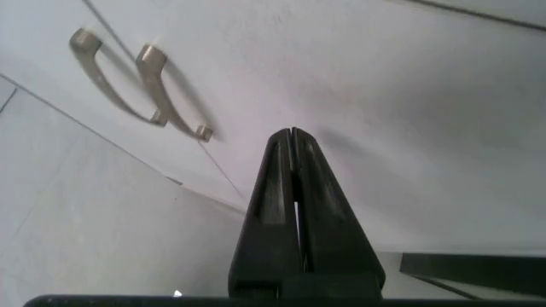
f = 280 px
How far away from the viewer does the surface at (389,262) sit?
Answer:
The surface at (389,262) sits about 84.8 cm away.
is the surface at (70,288) further away than 60 cm from cam
Answer:
yes
Find the distance between the surface at (397,269) and the camera.
Answer:
I'd estimate 84.4 cm.
how far away is the surface at (397,269) from the surface at (70,288)
Answer:
Best guess: 102.0 cm.
